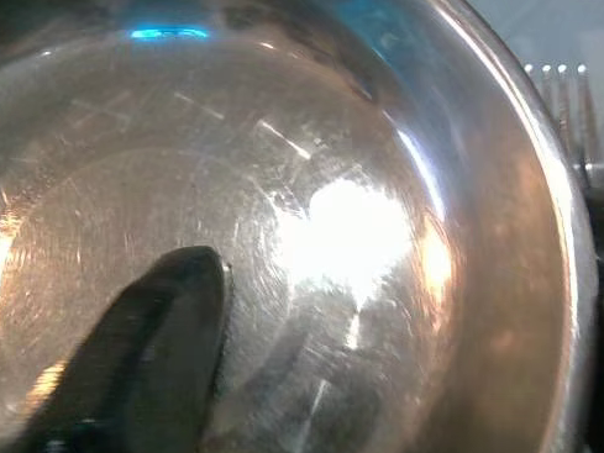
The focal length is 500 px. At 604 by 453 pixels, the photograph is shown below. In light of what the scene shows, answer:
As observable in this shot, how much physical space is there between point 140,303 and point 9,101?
8.9 cm

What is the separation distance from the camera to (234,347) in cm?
10.7

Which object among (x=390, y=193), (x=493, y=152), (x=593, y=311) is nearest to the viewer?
(x=593, y=311)

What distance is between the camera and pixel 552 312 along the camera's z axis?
75 millimetres

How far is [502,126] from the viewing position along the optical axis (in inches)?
3.53

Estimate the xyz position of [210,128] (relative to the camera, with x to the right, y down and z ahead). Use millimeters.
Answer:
(-23, -24, 128)

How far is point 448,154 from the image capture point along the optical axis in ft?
0.34

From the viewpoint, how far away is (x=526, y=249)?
0.08 metres

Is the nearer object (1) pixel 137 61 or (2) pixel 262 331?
(2) pixel 262 331

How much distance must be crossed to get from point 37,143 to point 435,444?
0.12 m

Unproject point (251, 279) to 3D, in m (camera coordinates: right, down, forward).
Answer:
(-0.011, 0.012, 0.113)

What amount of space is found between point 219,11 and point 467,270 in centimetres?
8.8

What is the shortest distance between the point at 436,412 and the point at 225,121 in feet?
0.28

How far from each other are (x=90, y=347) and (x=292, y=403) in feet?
0.15

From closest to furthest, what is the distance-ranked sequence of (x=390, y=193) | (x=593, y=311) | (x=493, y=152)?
(x=593, y=311)
(x=493, y=152)
(x=390, y=193)

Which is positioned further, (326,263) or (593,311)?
(326,263)

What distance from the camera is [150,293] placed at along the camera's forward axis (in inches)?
3.04

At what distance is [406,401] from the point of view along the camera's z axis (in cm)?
9.8

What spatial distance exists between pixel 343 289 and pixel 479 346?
31 millimetres

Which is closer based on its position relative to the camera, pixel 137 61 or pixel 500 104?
pixel 500 104

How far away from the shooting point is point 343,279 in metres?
0.11

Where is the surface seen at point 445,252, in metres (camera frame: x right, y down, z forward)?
(0.031, 0.006, 0.107)

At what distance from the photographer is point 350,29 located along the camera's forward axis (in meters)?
0.11
